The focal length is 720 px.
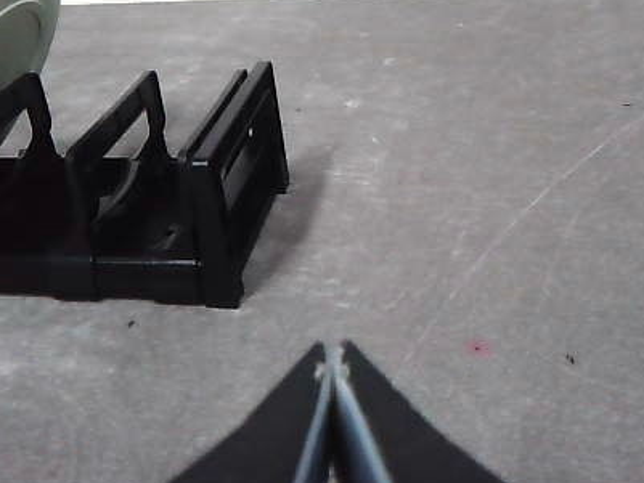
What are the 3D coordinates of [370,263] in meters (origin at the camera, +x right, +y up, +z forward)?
(0.024, -0.011, 0.362)

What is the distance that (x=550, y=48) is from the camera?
1.877ft

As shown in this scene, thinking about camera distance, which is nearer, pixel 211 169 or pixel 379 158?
pixel 211 169

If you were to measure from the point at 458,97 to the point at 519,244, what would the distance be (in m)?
0.188

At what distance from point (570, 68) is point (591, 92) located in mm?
47

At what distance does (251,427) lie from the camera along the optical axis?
96 millimetres

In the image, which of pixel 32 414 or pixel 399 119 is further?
pixel 399 119

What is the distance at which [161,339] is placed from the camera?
0.332 meters

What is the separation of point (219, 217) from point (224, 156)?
0.028m

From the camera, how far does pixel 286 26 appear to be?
0.681m

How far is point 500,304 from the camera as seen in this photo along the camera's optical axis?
326mm

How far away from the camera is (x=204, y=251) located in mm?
331

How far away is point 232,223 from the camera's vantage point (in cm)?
33.5

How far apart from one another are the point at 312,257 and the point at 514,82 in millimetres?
246

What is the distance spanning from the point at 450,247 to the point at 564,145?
0.129 metres

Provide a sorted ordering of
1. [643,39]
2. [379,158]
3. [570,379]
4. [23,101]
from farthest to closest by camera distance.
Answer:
[643,39], [379,158], [23,101], [570,379]

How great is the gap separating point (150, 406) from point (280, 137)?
183 millimetres

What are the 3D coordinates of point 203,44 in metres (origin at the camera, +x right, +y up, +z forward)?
(-0.109, 0.182, 0.663)

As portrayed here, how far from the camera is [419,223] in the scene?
38.7 centimetres

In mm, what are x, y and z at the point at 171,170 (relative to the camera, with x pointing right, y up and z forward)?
(-91, 43, 435)

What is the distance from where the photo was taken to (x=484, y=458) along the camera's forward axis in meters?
0.260

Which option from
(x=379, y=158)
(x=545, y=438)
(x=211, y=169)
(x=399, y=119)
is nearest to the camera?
(x=545, y=438)

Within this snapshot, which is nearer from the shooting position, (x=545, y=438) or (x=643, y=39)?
(x=545, y=438)
